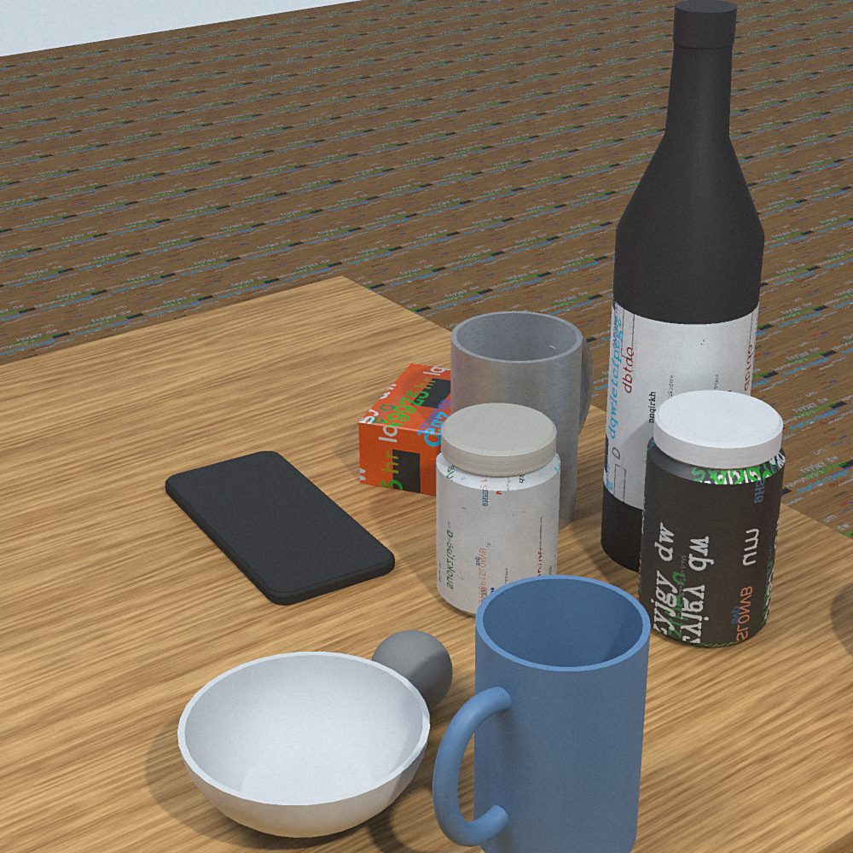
How far do you reckon the jar at <710, 517> is from the mug at <551, 721>? Tell me briefly.
Answer:
Straight line: 18.7cm.
Could you estimate how far the surface at <344, 545> is from the camera? Tell me briefly.
Answer:
89.8cm from the camera.
Depth estimate for the bottle at <680, 269>, please. Answer in a sentence.
Answer:
The camera is 80.2cm from the bottle at <680, 269>.
I need to know: is the surface at <247, 565> nearer the camera than the mug at <551, 721> is? (yes/no)
Answer:
No
Can you estimate how far the bottle at <680, 269> is from the surface at <247, 565>? Tell me briefly.
Answer:
Around 28.2cm.
Report the depth value at the jar at <710, 517>. Tell me briefly.
Answer:
78.2cm or so.
Between the surface at <616, 413> and the surface at <349, 699>, what's the distance? Answer in a sentence.
Answer:
They're about 22.2cm apart.
Tell me how far into the scene the surface at <349, 699> sits, measured from the camera. Tell me briefly.
Answer:
Close to 74.9cm.
